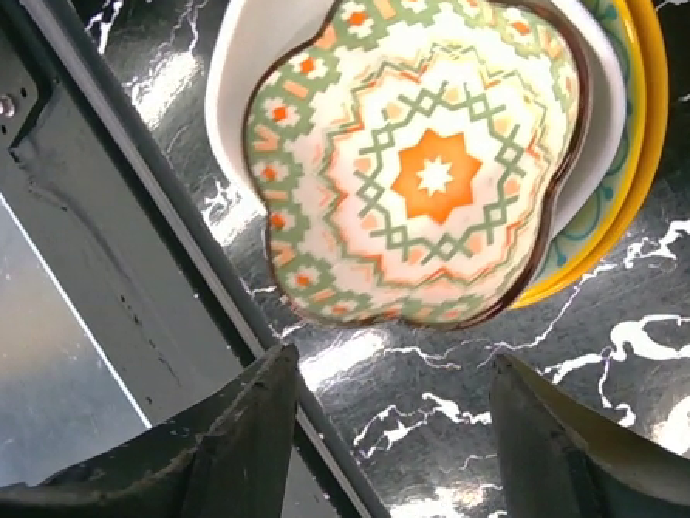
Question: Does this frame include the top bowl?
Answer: yep

